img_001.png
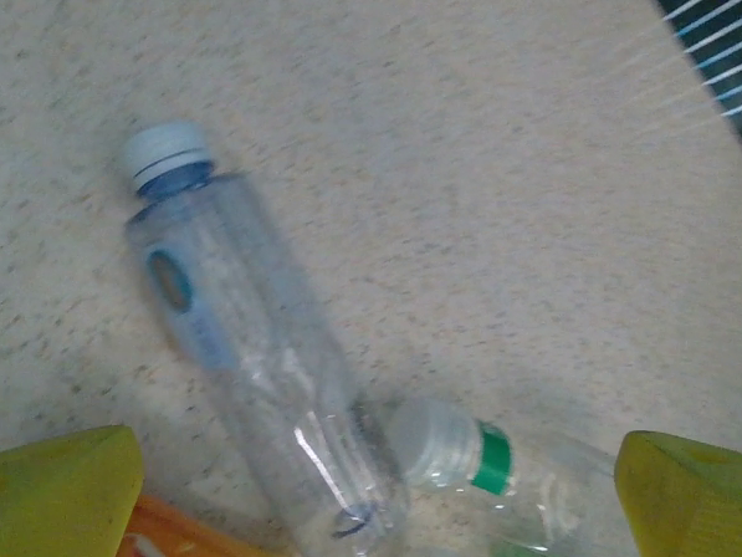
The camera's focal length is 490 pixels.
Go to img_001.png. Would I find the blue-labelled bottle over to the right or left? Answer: Left.
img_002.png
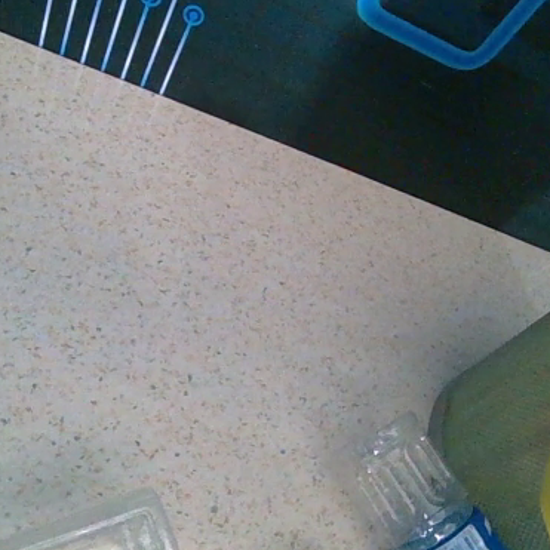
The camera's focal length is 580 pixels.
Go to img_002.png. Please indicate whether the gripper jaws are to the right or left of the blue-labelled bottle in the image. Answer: Left.
